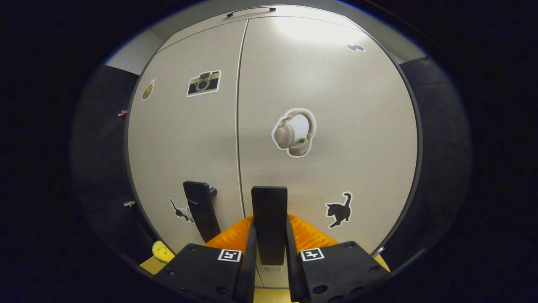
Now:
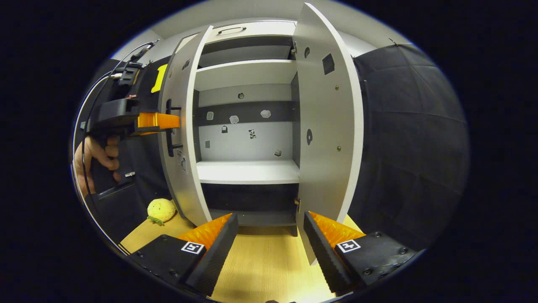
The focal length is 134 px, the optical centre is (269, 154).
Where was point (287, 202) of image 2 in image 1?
hidden
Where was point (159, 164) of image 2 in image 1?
hidden
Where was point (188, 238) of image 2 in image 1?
on the gripper
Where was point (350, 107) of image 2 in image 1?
moved
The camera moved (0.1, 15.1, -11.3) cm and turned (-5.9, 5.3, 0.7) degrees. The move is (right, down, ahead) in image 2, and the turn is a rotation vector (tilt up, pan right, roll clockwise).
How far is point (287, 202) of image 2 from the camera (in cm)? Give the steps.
In image 1: hidden, so can't triangulate
Depth by eye ≈ 61.5 cm
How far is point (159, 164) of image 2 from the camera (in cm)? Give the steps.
In image 1: hidden, so can't triangulate
Depth by eye ≈ 63.6 cm
